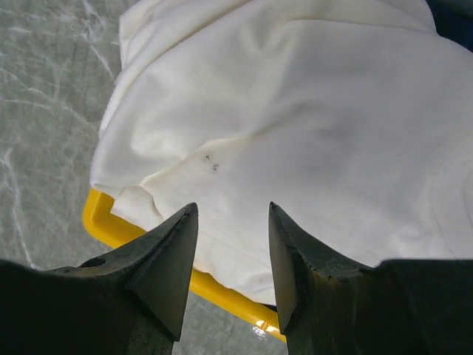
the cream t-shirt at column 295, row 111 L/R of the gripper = right
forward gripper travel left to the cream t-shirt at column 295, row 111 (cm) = 7
